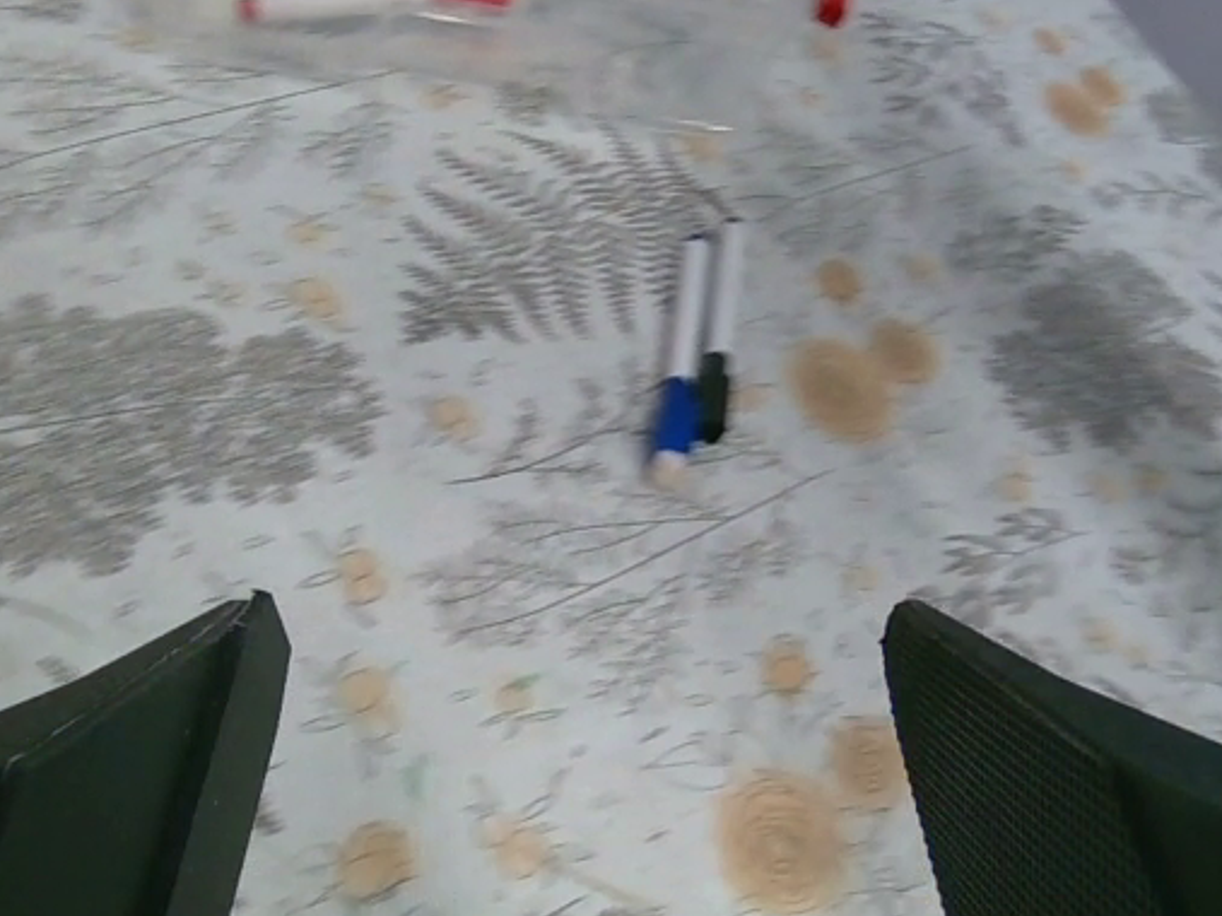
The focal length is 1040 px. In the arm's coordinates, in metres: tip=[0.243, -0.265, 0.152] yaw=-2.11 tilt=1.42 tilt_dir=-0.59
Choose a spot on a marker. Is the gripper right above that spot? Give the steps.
Marker: pixel (683, 343)
Spot straight below the gripper: (393, 823)
Gap right in the image ≈ 0.084 m
Gap up in the image ≈ 0.170 m
Image right, in the arm's axes = (cos(yaw), sin(yaw)) = (cos(-2.11), sin(-2.11)) = (-0.513, -0.858)
Image up, in the arm's axes = (-sin(yaw), cos(yaw)) = (0.858, -0.513)
Move = gap right * image right + gap up * image up = 0.084 * (-0.513, -0.858) + 0.170 * (0.858, -0.513) = (0.103, -0.159) m
Goal = tip + move = (0.243, -0.265) + (0.103, -0.159) = (0.346, -0.424) m
Length of the move = sqrt(0.103^2 + (-0.159)^2) = 0.189 m
Lined up (within 0.02 m)? 0.189 >= 0.02, so no
